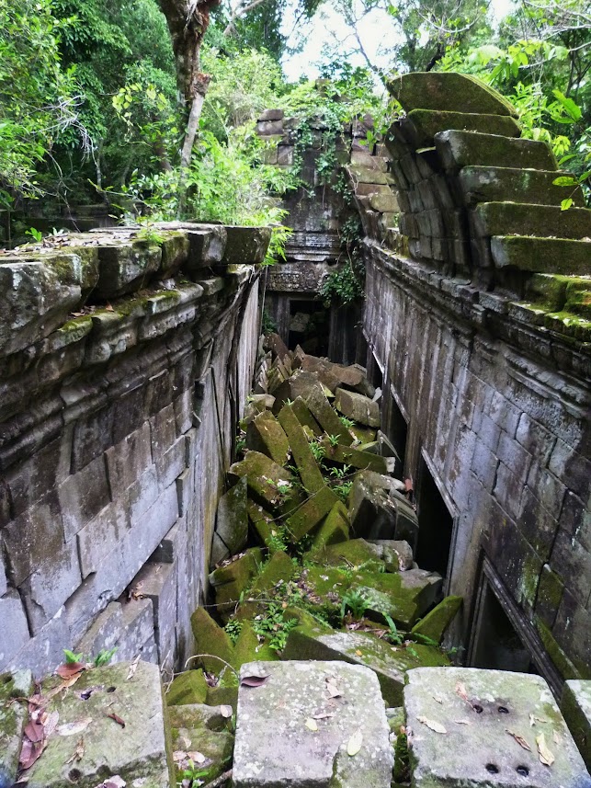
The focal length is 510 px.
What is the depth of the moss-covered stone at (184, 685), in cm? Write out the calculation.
Opposite edges: (166, 691), (207, 691)
Actual size ≈ 23.6 cm
Size in the image = 207 - 166 = 41 px
Depth = focal length · actual size / size in the image = 510 · 23.6 / 41 = 293.6 cm
